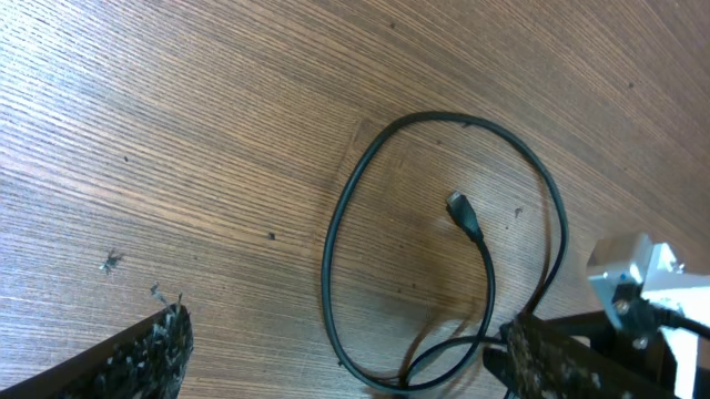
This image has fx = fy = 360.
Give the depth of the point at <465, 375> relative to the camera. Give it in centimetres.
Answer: Roughly 29.9 centimetres.
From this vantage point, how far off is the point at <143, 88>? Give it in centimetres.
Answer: Roughly 17.6 centimetres.
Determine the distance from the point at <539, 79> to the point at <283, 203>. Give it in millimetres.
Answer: Roughly 207 millimetres.
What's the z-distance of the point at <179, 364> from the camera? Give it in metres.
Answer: Roughly 0.090 metres.
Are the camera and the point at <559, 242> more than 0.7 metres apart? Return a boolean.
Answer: False
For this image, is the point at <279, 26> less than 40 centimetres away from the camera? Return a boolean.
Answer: True
